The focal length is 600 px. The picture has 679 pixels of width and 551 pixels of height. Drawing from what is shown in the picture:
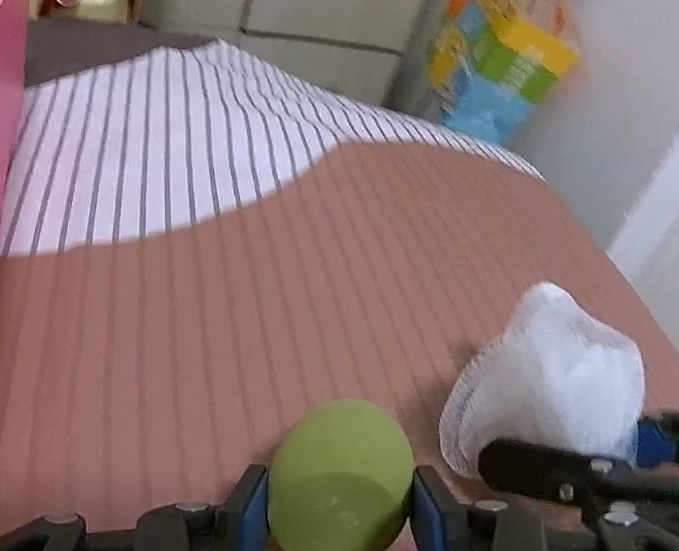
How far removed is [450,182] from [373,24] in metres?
0.81

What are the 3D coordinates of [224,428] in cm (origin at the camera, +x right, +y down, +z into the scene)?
(-4.0, 5.2, 20.0)

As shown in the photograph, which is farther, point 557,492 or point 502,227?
point 502,227

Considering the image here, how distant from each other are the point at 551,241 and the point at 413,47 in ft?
2.89

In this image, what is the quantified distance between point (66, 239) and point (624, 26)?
732 millimetres

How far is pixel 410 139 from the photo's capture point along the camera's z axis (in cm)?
45.0

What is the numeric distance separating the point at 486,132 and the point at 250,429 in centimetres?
72.0

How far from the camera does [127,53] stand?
0.43 m

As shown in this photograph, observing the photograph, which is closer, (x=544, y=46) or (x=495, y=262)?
(x=495, y=262)

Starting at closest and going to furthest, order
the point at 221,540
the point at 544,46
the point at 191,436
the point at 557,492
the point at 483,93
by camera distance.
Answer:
the point at 221,540 < the point at 557,492 < the point at 191,436 < the point at 544,46 < the point at 483,93

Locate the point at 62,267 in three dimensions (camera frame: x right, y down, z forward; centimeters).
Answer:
(-11.7, -0.5, 23.4)

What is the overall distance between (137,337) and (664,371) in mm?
301

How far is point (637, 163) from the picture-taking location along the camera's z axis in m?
0.67

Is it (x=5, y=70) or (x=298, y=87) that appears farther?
(x=298, y=87)

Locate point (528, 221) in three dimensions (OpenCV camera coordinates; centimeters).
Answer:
(13.4, -4.0, 41.1)

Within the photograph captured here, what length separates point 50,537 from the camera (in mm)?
79

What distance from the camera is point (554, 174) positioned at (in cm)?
80.8

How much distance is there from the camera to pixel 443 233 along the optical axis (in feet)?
1.16

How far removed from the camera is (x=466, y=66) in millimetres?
802

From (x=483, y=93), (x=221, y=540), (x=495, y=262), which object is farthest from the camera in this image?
(x=483, y=93)

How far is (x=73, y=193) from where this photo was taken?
274 mm

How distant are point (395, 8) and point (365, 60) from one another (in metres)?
0.12

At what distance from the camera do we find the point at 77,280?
9.08 inches
